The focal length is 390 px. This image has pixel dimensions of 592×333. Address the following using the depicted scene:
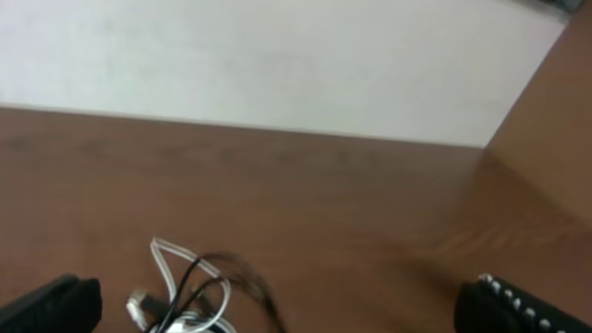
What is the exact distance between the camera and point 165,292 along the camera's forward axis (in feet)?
1.255

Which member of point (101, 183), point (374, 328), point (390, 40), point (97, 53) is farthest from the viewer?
point (390, 40)

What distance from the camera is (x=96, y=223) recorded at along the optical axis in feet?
1.383

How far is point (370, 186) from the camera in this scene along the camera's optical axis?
70.7 cm

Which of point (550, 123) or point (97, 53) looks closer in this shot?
point (97, 53)

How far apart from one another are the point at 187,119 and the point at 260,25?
0.649 feet

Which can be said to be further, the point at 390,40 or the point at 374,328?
the point at 390,40

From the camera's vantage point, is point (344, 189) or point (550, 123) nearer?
point (344, 189)

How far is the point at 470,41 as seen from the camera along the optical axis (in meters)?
0.820

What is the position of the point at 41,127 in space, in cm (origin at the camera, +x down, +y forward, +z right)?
(-5.4, 51.9, -35.2)

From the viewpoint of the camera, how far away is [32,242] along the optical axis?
37.4 centimetres

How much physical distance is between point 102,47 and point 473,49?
72.7cm

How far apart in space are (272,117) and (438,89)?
387mm

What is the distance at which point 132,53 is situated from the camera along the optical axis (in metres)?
0.559

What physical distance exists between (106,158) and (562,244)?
835 mm

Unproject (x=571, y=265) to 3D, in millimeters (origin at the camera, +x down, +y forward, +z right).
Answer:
(178, 718, 496)

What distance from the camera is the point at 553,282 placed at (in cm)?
65.0

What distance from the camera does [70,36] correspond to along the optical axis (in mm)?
513

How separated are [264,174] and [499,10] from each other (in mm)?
607

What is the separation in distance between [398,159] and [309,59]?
30.3cm

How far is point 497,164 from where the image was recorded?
1.031 m

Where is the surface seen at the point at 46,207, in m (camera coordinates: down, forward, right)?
(0.045, 0.414, -0.274)

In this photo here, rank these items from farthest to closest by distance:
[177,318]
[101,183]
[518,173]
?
1. [518,173]
2. [101,183]
3. [177,318]
